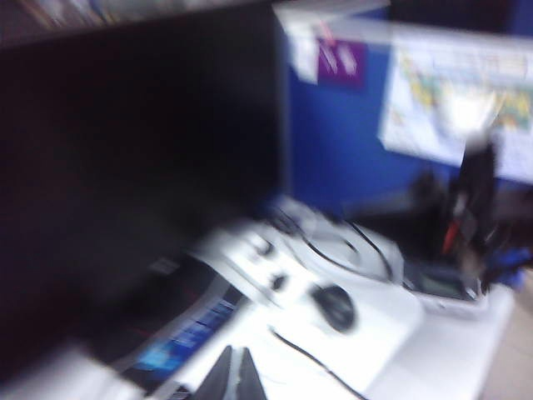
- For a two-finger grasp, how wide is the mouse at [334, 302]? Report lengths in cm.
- around 5.8 cm
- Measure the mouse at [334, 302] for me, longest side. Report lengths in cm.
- around 8.7 cm
